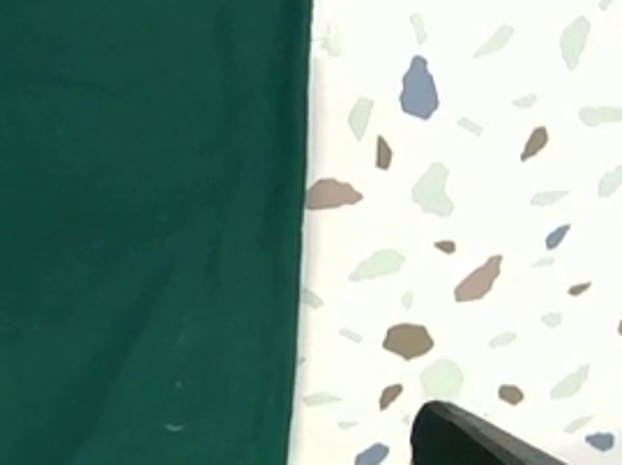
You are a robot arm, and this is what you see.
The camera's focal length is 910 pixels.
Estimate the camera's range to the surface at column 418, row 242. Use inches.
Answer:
13.3 inches.
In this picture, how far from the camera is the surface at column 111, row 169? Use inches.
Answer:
11.2 inches.
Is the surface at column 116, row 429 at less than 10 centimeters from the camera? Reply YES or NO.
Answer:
NO.
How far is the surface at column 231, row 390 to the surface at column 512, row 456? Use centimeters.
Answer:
23.1 centimeters.
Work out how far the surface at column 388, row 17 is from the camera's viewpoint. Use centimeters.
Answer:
29.5 centimeters.
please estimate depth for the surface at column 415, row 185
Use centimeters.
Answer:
32.7 centimeters.
